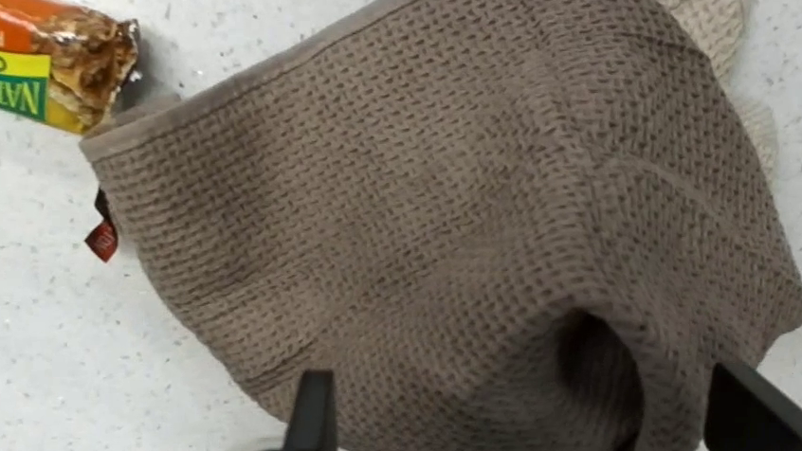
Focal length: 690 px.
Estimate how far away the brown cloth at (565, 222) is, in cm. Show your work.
Real size ≈ 20.0 cm
Endpoints: (235, 378), (746, 138)
Size in pixels = sqrt((746 - 235)^2 + (378 - 138)^2) = 565 px
Distance = focal length * real size / size in pixels = 690 * 20.0 / 565 = 24.4 cm
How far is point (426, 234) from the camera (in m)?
0.236
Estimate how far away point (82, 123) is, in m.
0.258
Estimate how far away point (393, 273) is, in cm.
23.9
